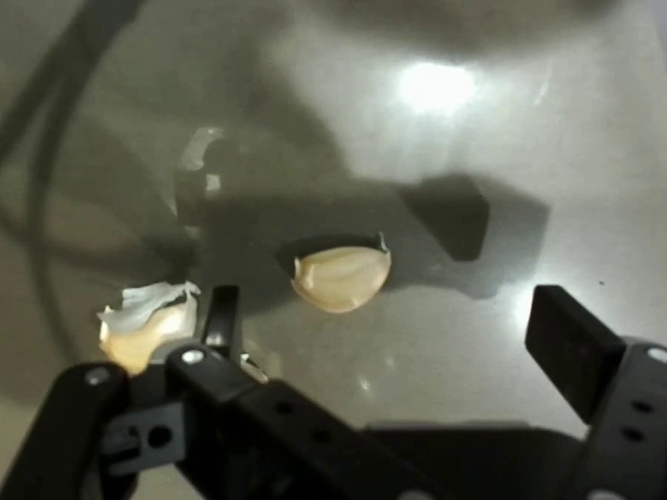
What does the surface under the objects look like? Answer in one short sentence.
It is a smooth, shiny grey surface with bright reflections and dark shadows on it.

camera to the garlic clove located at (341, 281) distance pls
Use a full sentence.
The garlic clove located at (341, 281) appears at a camera distance of 17.0 cm.

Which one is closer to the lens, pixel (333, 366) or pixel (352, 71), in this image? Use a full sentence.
Looking at pixel (333, 366) and pixel (352, 71), what sits nearer the lens is pixel (352, 71).

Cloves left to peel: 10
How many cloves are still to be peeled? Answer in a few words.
10 cloves

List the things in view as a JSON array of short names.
["garlic clove", "garlic clove with loose papery skin", "black gripper", "shiny grey surface"]

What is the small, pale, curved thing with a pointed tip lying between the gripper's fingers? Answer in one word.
Garlic

